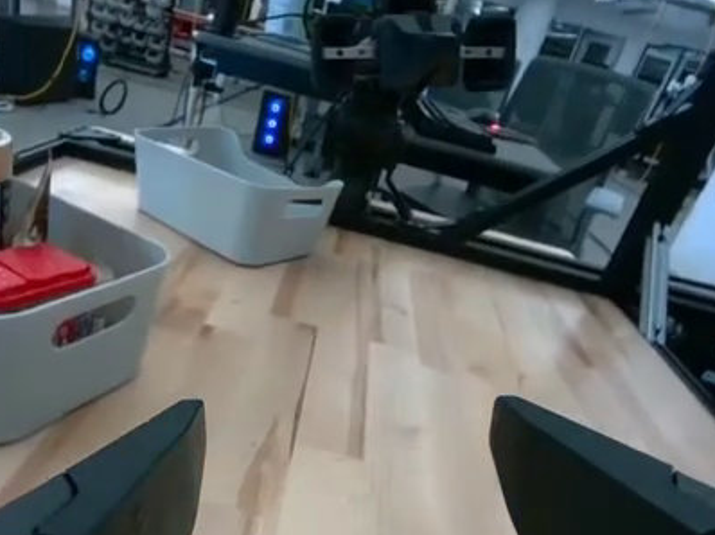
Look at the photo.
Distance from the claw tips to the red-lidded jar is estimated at 0.221 metres.
